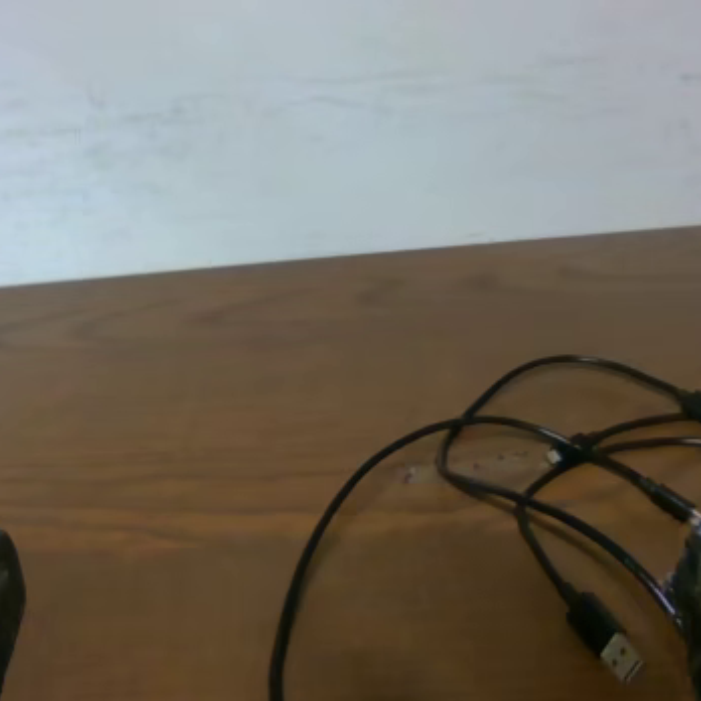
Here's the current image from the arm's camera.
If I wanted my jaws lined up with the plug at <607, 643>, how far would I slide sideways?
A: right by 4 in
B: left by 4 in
A
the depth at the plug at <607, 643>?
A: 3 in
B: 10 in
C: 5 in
B
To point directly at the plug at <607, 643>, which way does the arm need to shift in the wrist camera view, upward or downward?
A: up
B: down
B
